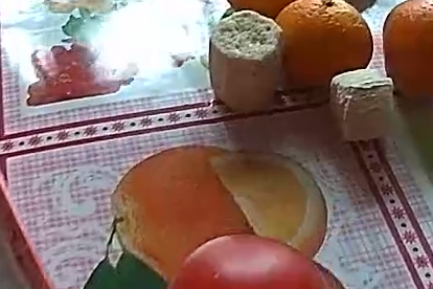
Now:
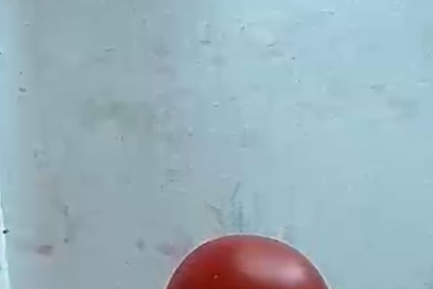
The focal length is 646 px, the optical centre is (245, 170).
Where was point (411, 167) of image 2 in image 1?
out of view
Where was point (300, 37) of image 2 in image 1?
out of view
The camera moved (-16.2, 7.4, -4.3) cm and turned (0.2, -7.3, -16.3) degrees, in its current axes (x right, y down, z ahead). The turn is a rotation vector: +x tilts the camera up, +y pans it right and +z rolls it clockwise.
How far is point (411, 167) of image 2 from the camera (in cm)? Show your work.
In image 1: out of view, so can't triangulate
Estimated depth ≈ 17.1 cm
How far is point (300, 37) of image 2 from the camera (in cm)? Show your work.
In image 1: out of view, so can't triangulate
Estimated depth ≈ 19.4 cm
